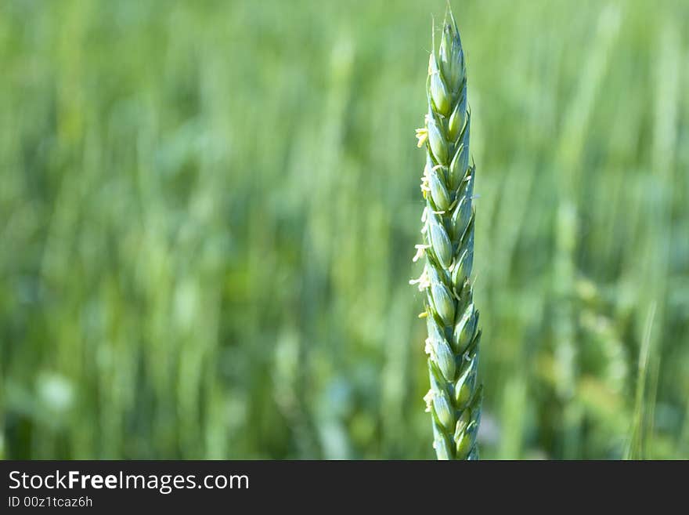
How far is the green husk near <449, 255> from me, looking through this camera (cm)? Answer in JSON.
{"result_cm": 22.3}

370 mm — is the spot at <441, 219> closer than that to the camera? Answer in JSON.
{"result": true}

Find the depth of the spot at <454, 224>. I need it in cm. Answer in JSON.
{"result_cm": 22.4}

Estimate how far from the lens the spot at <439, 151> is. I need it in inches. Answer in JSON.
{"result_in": 8.6}

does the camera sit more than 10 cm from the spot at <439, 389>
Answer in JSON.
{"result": true}

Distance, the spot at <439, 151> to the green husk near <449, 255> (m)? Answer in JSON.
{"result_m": 0.020}

